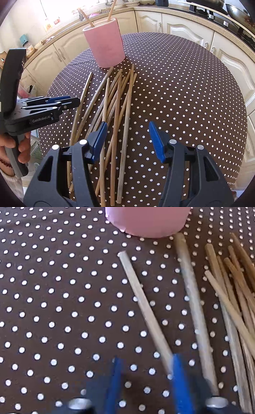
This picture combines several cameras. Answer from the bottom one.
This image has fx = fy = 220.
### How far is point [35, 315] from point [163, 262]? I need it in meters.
Approx. 0.114 meters

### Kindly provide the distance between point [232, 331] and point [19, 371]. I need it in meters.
Approx. 0.164 meters

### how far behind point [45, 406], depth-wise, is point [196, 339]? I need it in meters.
Approx. 0.028 meters

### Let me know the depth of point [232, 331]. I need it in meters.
Approx. 0.161 meters

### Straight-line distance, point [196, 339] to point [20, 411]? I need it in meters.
Approx. 0.140 meters

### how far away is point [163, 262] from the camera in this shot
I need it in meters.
Approx. 0.188 meters

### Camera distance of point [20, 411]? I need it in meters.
Approx. 0.129 meters

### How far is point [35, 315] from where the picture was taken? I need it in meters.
Approx. 0.161 meters

